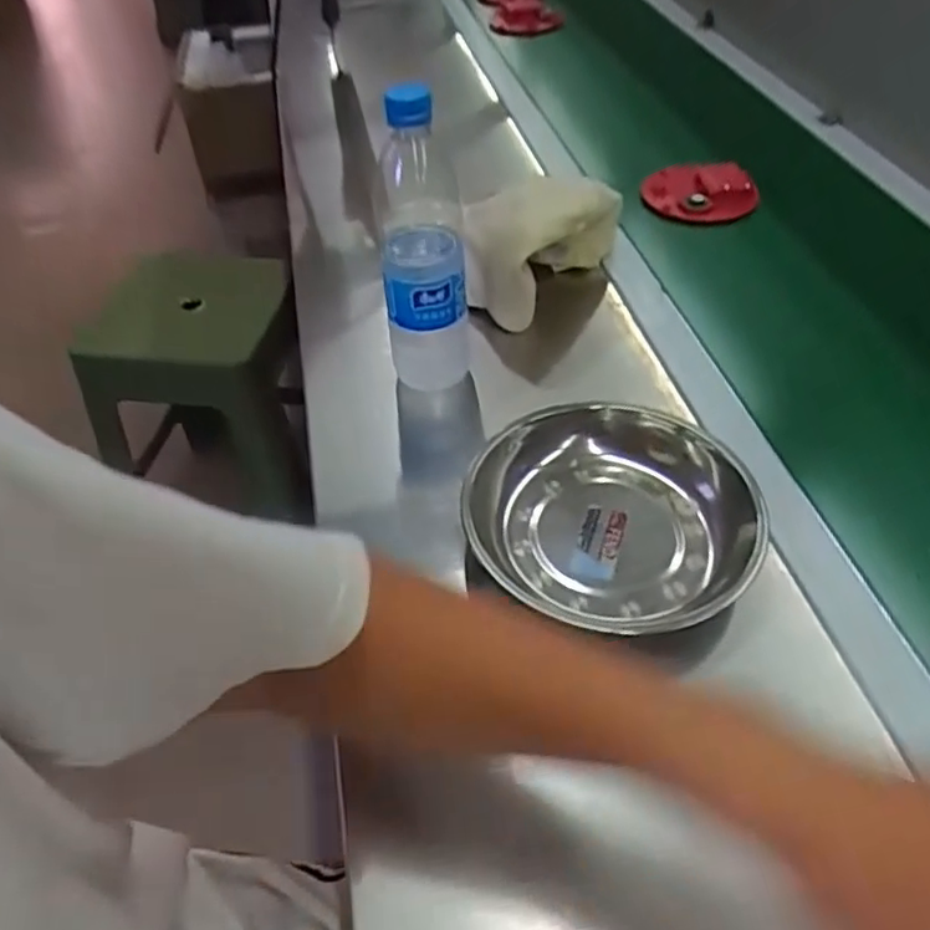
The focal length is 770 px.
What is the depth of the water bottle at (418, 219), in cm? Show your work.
Opposite edges: (411, 83), (432, 393)
Actual size ≈ 22.1 cm
Size in pixels = √((432 − 411)² + (393 − 83)²) = 311 px
Distance from the camera = focal length × actual size / size in pixels = 770 × 22.1 / 311 = 54.7 cm
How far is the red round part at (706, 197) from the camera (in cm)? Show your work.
Opposite edges: (640, 198), (759, 192)
Actual size ≈ 12.8 cm
Size in pixels = √((759 − 640)² + (198 − 192)²) = 119 px
Distance from the camera = focal length × actual size / size in pixels = 770 × 12.8 / 119 = 82.8 cm
